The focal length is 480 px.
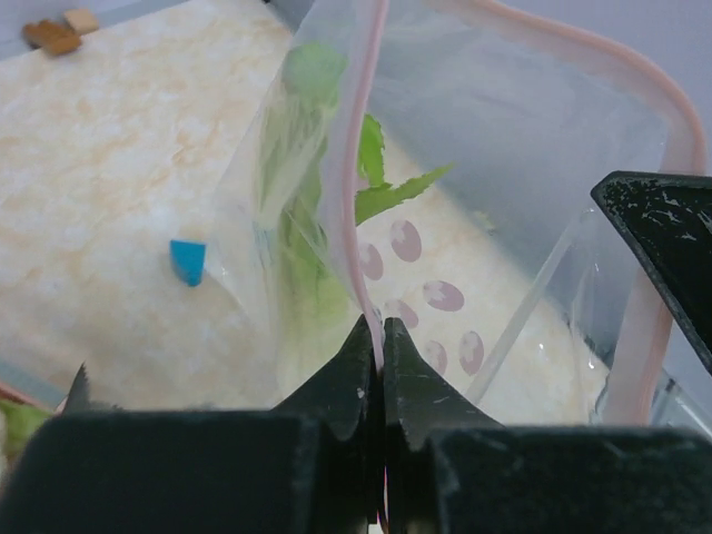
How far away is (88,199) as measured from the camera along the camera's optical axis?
0.467m

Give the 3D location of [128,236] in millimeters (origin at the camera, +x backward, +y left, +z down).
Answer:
(-466, 216, -29)

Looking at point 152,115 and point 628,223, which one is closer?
point 628,223

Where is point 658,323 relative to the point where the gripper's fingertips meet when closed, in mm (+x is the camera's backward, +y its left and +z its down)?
(-25, -106, 2)

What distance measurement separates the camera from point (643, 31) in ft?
1.384

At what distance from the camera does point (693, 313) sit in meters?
0.147

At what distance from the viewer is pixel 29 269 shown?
1.402 feet

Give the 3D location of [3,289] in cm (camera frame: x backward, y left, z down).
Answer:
(-41.5, 29.5, 1.9)

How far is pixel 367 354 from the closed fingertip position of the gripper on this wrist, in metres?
0.042

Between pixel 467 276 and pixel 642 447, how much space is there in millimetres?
556

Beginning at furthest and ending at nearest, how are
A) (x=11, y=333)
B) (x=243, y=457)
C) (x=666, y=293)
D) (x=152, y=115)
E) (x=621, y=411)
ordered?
1. (x=152, y=115)
2. (x=11, y=333)
3. (x=621, y=411)
4. (x=666, y=293)
5. (x=243, y=457)

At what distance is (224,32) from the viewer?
60.1 cm

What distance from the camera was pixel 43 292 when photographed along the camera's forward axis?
1.392ft

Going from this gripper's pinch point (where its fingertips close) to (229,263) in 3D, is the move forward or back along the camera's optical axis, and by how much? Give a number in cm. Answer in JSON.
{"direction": "forward", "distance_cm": 34.1}

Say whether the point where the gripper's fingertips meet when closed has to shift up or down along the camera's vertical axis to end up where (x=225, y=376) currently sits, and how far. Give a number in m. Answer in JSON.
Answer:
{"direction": "down", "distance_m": 0.081}

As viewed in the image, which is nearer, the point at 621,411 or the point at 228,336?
the point at 621,411

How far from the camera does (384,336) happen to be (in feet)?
0.402

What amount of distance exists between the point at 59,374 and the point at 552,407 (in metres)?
0.502

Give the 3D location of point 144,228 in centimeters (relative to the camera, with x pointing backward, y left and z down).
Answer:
(-47.4, 20.4, -3.7)

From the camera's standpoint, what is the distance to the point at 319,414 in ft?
0.247

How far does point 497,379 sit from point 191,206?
383 mm

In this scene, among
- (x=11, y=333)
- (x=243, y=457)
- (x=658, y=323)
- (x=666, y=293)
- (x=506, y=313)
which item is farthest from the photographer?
(x=506, y=313)

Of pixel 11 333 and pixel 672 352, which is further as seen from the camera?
pixel 672 352

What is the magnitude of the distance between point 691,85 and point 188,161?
0.496m

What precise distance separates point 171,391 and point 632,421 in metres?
0.365

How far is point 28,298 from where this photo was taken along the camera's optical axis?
0.419m

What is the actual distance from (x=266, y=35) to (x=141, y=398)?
1.529ft
